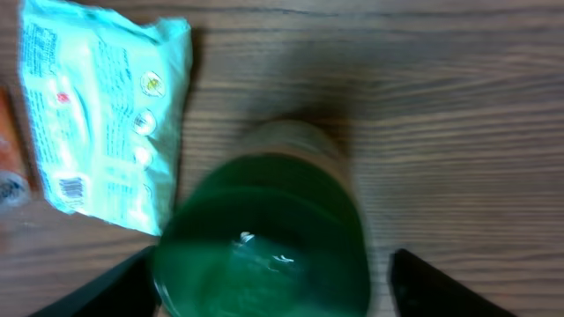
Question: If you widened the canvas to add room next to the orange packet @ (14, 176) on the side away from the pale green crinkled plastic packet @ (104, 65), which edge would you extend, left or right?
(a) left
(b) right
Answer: (a)

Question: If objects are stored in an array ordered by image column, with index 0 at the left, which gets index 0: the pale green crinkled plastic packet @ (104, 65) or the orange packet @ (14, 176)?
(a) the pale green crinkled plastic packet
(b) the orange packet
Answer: (b)

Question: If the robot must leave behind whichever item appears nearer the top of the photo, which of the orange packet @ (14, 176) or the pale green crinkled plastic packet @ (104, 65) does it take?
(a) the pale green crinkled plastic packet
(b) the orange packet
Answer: (b)

